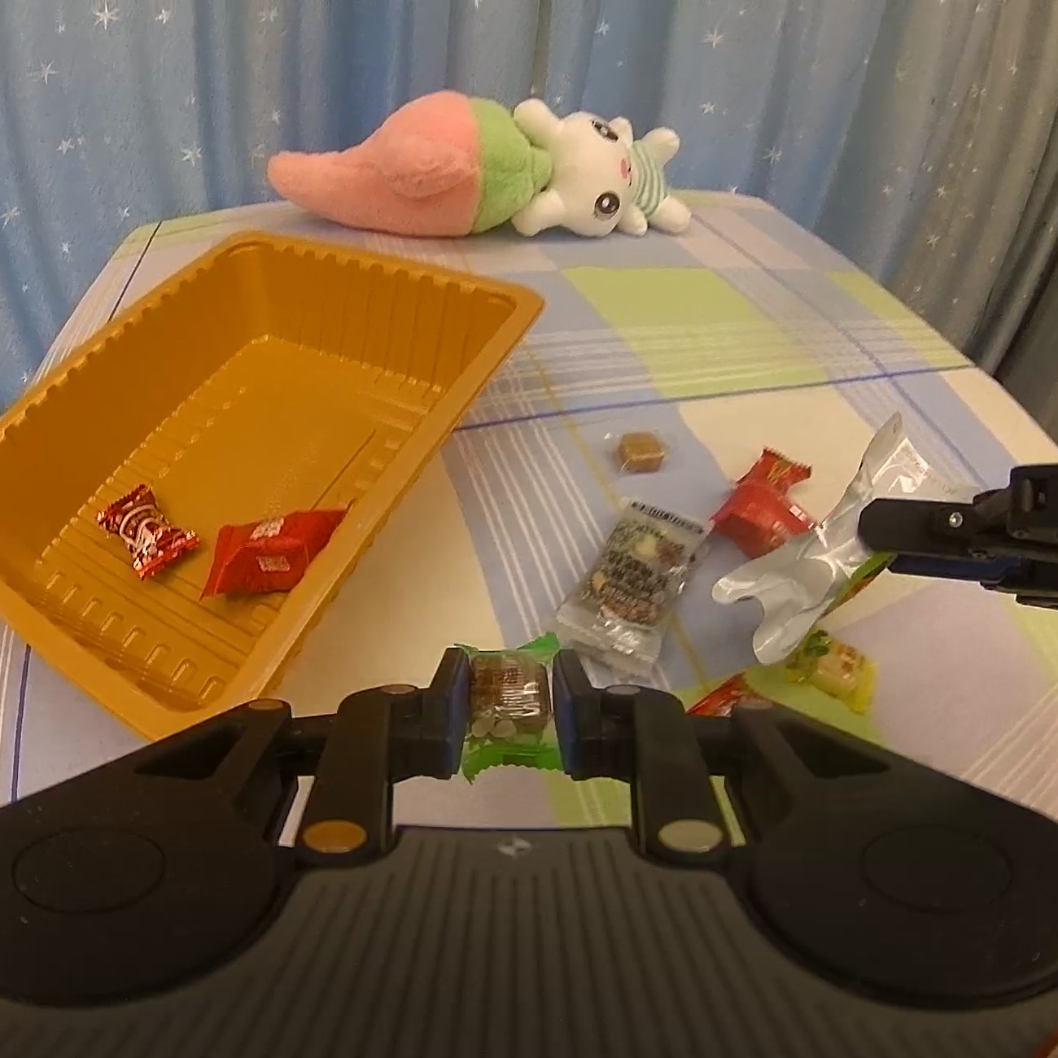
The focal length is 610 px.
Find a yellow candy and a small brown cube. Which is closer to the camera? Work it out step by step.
Yellow candy: at (835, 679), depth: about 23.0 cm
Small brown cube: at (641, 450), depth: about 31.6 cm
Comparison: 23.0 < 31.6
Closer to the camera: yellow candy
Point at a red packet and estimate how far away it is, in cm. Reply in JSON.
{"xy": [760, 508], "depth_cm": 26.6}
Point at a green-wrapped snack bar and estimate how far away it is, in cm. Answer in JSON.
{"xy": [509, 717], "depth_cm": 13.4}
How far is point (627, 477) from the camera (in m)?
0.32
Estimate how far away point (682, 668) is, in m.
0.24
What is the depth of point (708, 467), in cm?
32.5
